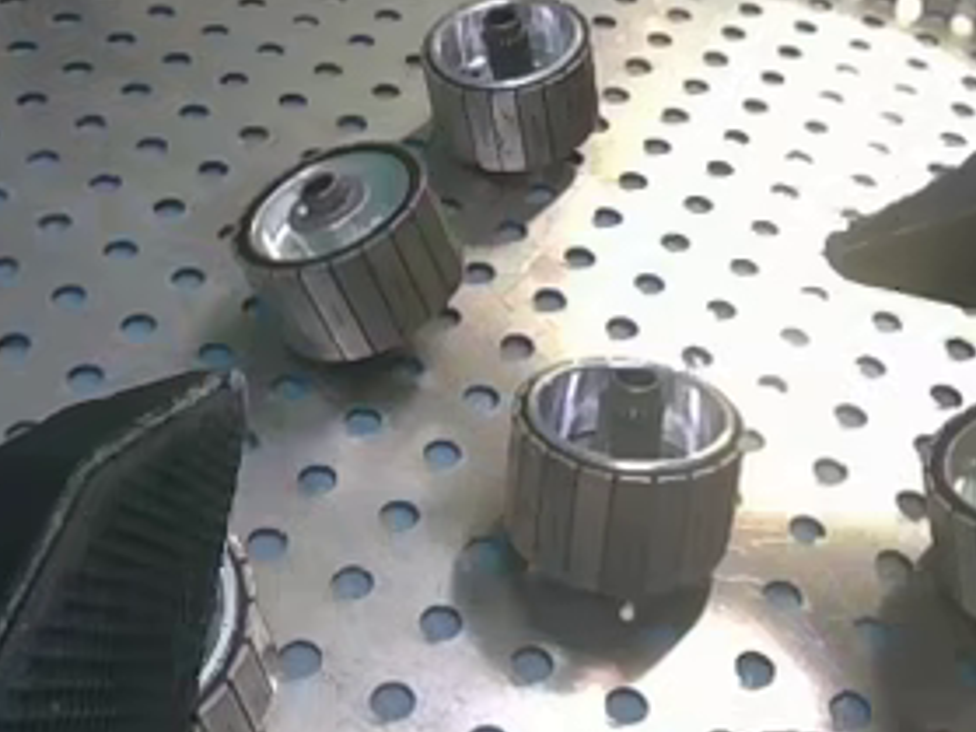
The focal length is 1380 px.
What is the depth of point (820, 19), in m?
0.355
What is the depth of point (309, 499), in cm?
22.1
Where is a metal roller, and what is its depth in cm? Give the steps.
Position in the image: (348, 253)
Edge pixels: (263, 299), (438, 212)
Span in the image = sqrt((438 - 263)^2 + (299 - 212)^2) = 195 px
Actual span: about 3.2 cm
Distance from the camera = focal length * actual span / span in the image = 1380 * 3.2 / 195 = 22.6 cm
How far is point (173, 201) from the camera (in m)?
0.274
